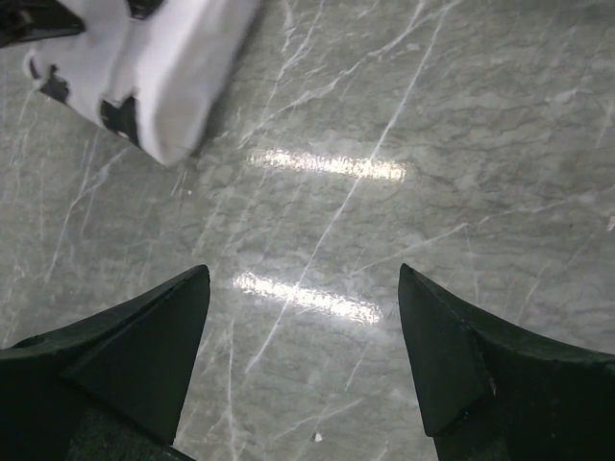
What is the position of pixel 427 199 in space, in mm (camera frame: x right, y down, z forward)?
(80, -21, 271)

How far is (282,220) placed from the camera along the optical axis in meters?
0.32

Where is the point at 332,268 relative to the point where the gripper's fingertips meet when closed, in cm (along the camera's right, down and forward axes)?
(1.9, 1.3, 15.2)

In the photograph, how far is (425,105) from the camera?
0.889ft

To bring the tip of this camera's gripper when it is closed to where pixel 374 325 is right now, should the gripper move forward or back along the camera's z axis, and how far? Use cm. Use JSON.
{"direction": "forward", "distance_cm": 13.9}

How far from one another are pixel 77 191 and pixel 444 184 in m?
0.39

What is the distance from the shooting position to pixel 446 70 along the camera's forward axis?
10.43 inches

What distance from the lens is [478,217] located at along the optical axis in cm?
25.8

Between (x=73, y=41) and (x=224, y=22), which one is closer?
(x=224, y=22)

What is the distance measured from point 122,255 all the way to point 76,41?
210 mm

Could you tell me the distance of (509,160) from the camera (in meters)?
0.25

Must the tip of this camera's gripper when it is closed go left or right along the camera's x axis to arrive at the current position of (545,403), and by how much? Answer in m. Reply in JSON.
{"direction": "right", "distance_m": 0.038}

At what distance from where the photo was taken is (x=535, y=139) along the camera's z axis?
0.798 feet

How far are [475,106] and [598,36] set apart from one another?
7.8cm

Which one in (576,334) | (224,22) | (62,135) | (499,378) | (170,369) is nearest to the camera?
(499,378)

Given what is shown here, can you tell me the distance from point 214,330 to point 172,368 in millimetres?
250

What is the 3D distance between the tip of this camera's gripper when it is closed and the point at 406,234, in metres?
0.15

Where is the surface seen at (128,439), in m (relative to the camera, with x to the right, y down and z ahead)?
(-0.043, 0.048, 0.086)

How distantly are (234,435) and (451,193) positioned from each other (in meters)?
0.28

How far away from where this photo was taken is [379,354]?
0.941 feet

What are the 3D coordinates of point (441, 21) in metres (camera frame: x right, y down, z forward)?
(0.090, -0.147, 0.265)

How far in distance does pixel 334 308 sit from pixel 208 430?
181 mm

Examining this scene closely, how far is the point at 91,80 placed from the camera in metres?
0.34

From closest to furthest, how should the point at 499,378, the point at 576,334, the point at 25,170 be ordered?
the point at 499,378
the point at 576,334
the point at 25,170

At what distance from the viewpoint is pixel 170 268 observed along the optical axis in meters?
0.37

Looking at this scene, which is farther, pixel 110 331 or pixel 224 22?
pixel 224 22

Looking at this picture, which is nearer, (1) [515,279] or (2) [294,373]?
(1) [515,279]
